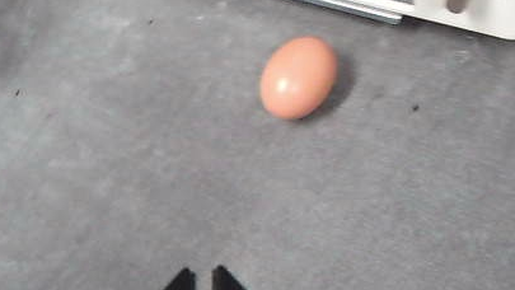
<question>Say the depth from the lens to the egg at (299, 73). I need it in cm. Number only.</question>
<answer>35.0</answer>
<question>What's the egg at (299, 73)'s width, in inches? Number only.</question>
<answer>1.7</answer>
